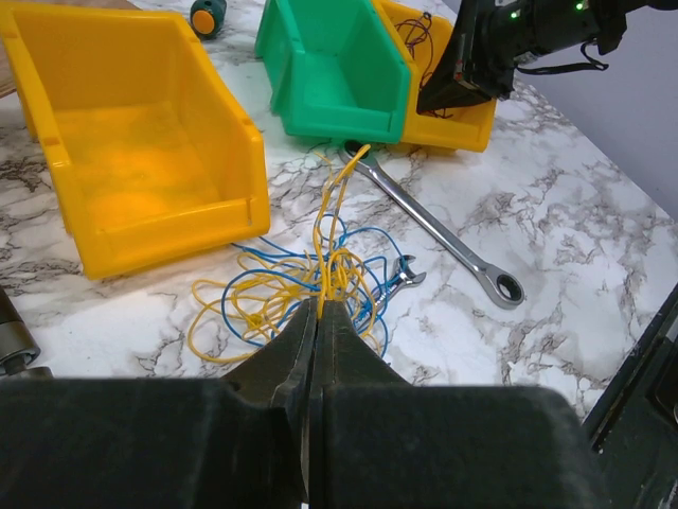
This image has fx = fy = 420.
the green bin near [333, 64] distance to camera ... 502mm
depth to the point at [12, 276] ... 244mm
the point at [216, 239] camera range ... 277mm
